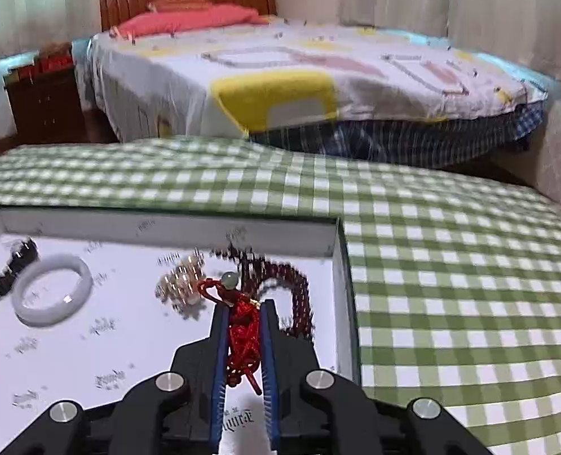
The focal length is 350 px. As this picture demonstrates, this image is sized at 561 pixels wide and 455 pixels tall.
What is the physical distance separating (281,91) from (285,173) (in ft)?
0.722

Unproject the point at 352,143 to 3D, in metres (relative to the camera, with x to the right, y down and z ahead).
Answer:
(0.132, -0.149, 0.602)

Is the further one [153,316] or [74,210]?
[74,210]

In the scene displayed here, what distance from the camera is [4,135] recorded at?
180.3cm

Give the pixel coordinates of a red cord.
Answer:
[243, 339]

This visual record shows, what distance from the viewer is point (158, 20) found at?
1.695 m

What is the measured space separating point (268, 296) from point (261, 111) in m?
0.354

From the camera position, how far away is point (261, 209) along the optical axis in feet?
1.043

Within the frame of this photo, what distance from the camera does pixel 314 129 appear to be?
0.561 meters

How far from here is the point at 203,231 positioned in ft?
0.851

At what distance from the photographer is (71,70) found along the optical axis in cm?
162.1

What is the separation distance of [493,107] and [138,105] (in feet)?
3.416

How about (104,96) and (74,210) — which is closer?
(74,210)

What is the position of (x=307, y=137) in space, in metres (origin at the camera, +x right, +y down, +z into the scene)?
(0.047, -0.149, 0.562)

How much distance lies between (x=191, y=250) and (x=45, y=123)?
6.775 ft

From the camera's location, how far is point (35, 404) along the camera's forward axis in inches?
5.71

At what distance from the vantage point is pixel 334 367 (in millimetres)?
185

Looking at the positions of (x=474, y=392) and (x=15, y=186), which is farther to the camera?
(x=15, y=186)

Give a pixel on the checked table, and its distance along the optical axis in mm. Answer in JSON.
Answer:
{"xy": [507, 294], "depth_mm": 235}
